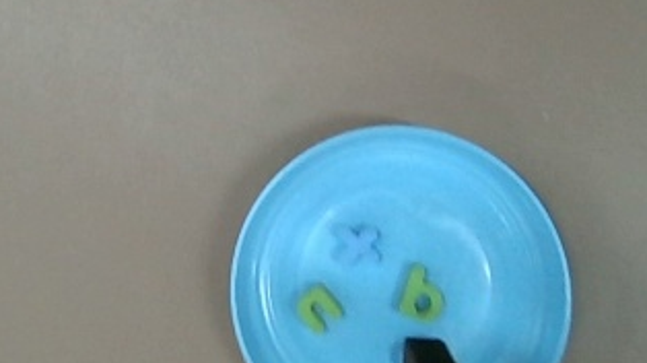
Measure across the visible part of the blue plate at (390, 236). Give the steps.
True size ≈ 20.0 cm
Edge pixels: (237, 337), (559, 241)
Apparent size = √((559 - 237)² + (337 - 241)²) = 336 px
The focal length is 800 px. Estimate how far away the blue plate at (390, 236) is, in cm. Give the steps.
Depth = focal length × true size / apparent size = 800 × 20.0 / 336 = 47.6 cm
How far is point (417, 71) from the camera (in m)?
0.507
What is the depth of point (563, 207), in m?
0.492
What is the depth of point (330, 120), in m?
0.511
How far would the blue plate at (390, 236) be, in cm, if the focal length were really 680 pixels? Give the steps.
Depth = focal length × true size / apparent size = 680 × 20.0 / 336 = 40.5 cm
